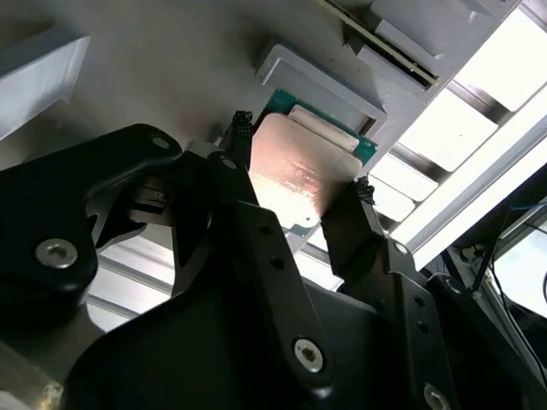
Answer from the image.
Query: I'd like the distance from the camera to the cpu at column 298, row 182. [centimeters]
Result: 14.4 cm
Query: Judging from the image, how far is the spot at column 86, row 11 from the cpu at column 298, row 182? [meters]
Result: 0.109 m
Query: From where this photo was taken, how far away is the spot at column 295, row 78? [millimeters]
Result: 151 mm
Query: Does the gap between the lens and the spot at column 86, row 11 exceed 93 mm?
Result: yep
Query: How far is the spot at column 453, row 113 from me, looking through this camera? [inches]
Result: 7.0 in
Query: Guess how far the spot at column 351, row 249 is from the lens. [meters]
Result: 0.132 m
